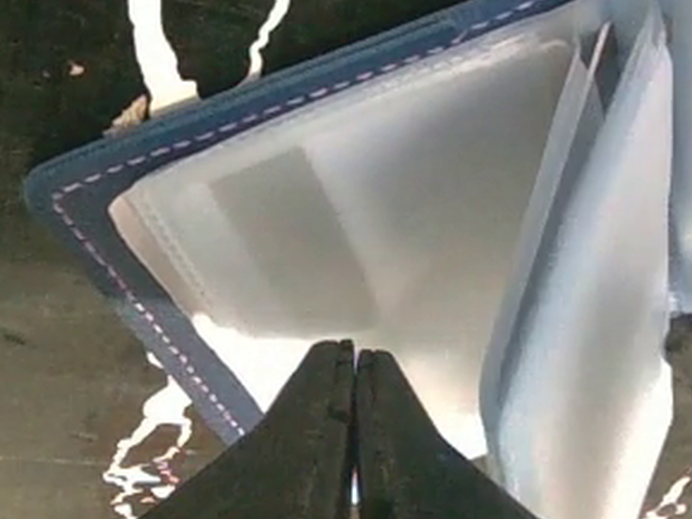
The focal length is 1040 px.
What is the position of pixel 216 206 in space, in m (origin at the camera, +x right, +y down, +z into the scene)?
(-0.017, -0.007, 0.142)

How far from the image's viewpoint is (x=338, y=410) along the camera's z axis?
4.71 inches

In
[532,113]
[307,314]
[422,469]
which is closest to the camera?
[422,469]

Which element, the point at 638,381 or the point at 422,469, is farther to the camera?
the point at 638,381

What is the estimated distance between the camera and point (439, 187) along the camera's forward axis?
14.5 centimetres

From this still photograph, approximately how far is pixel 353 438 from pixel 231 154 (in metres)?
0.041

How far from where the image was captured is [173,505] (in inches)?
3.54

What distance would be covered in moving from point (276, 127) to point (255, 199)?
1.2cm

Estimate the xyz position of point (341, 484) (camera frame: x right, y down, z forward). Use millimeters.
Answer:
(0, 24, 109)

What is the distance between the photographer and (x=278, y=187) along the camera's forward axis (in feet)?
0.462

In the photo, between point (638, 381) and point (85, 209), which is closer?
point (85, 209)

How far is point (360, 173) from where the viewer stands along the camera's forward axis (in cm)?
14.1

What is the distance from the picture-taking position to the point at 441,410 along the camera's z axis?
179 millimetres

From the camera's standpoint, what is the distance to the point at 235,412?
0.176 m

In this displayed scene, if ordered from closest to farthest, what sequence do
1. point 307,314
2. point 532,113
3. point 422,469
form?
1. point 422,469
2. point 532,113
3. point 307,314

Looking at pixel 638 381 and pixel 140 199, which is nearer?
pixel 140 199

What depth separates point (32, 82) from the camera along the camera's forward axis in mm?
123

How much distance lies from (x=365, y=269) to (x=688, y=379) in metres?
0.058

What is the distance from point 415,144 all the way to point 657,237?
40mm

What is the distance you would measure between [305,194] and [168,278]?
0.080ft

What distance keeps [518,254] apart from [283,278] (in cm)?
3.5

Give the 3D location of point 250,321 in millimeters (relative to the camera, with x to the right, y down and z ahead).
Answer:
(-15, 9, 159)

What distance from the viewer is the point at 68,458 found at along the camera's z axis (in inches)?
7.24
